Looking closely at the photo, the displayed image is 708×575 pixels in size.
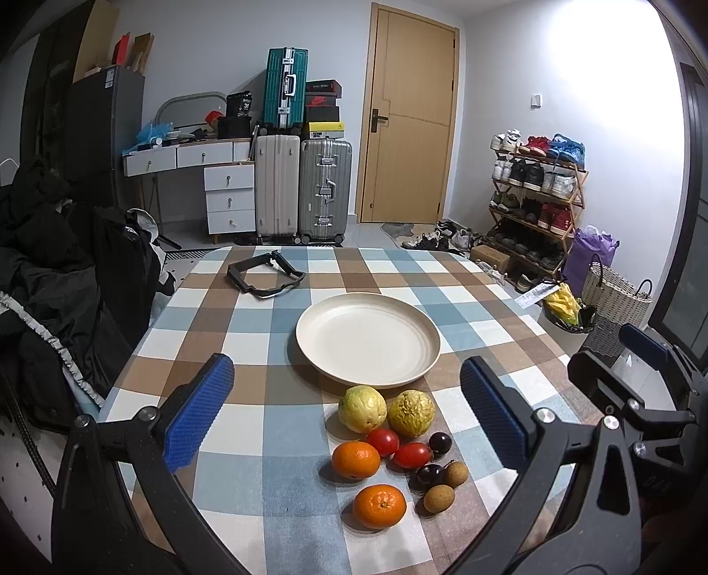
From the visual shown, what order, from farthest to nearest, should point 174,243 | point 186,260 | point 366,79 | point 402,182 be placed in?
1. point 402,182
2. point 366,79
3. point 174,243
4. point 186,260

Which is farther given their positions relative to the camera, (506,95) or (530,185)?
(506,95)

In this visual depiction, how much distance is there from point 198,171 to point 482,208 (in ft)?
7.924

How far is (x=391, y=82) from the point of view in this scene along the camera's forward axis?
1914 mm

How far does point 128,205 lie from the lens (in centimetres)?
147.7

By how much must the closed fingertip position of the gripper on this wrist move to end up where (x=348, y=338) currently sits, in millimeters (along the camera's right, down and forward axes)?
(2, 51, 247)

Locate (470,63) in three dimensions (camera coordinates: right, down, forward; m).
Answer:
(1.207, -2.094, 1.833)

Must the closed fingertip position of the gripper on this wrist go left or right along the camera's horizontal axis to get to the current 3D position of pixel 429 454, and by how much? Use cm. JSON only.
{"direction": "right", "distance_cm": 7.6}

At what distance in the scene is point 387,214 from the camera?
2.518m

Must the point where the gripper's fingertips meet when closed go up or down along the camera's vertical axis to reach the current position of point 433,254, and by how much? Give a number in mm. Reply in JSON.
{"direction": "up", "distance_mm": 97}

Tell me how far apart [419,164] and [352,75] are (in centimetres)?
103.4

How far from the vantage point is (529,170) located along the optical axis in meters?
1.265

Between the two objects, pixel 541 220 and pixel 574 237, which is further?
pixel 541 220

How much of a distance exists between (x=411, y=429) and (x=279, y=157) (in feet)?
5.622

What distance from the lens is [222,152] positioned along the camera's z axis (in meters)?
1.488

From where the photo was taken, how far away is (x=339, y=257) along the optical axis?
0.640 meters

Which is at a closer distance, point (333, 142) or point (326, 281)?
point (326, 281)

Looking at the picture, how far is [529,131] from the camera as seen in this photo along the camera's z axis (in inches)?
57.42

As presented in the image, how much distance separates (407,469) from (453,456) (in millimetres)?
51

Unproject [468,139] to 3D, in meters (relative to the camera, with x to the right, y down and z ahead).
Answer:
(1.153, -1.309, 2.157)

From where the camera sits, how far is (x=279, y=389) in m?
0.288

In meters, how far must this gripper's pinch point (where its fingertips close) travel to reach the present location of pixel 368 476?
0.145

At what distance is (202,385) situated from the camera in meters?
0.081

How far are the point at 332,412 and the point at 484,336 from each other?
280 mm

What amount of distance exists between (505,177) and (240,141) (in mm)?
1734

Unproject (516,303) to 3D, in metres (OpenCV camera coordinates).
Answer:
(0.362, 0.055, 0.501)

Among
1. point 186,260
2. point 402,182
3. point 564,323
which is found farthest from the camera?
point 402,182
